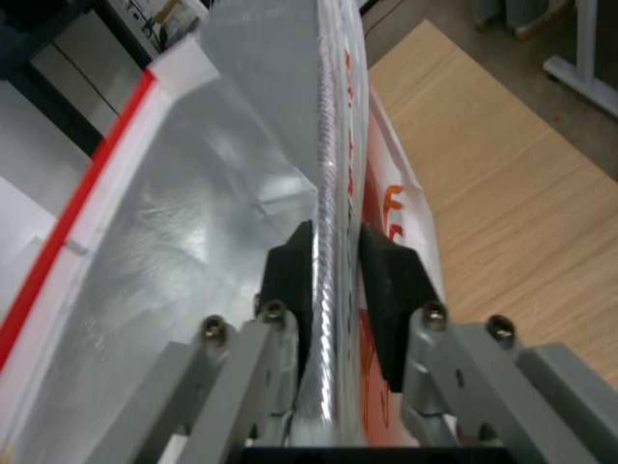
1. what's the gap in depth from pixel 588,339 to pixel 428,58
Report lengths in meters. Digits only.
0.30
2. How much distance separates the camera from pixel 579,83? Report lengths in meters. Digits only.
1.15
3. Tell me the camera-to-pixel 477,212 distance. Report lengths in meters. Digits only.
0.36
